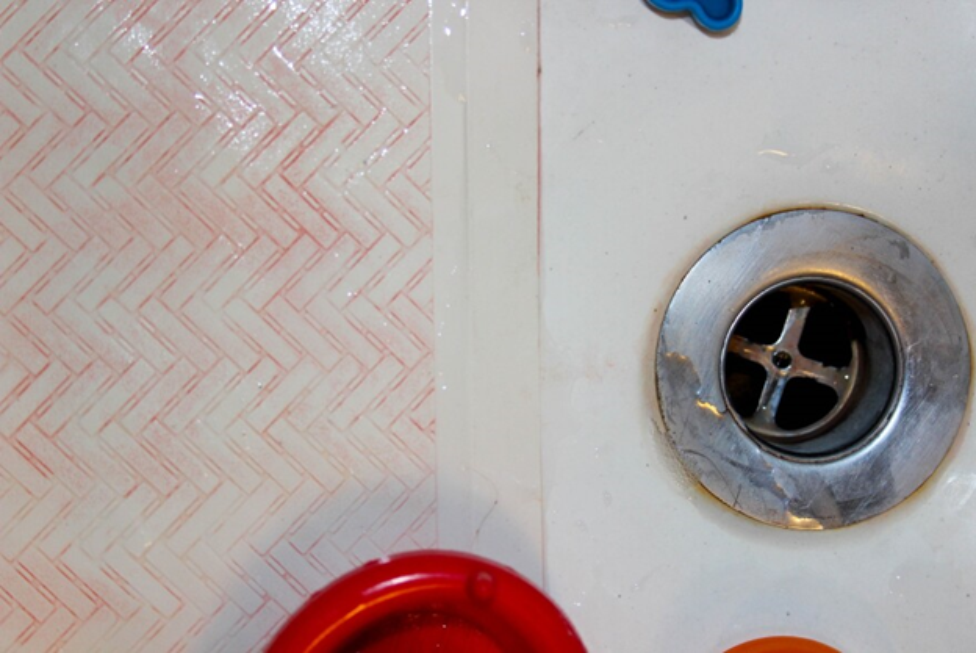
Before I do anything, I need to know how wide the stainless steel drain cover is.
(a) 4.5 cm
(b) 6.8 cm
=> (b) 6.8 cm
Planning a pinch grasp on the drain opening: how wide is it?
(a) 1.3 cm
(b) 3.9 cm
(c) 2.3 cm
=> (b) 3.9 cm
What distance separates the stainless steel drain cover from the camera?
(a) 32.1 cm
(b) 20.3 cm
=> (a) 32.1 cm
